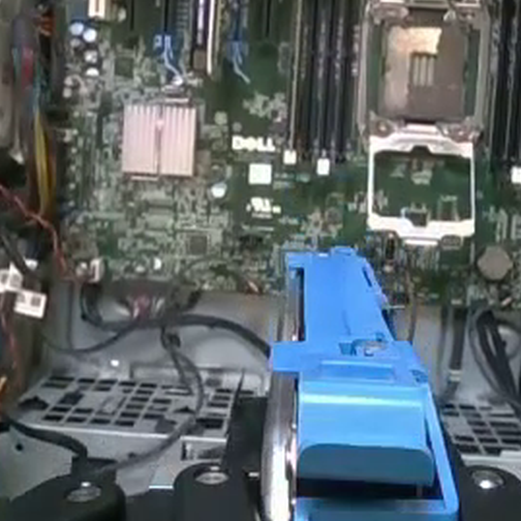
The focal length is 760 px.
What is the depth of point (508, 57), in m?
0.459
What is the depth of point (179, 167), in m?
0.464
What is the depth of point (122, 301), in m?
0.485
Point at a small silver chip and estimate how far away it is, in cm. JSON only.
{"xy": [159, 128], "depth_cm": 46.2}
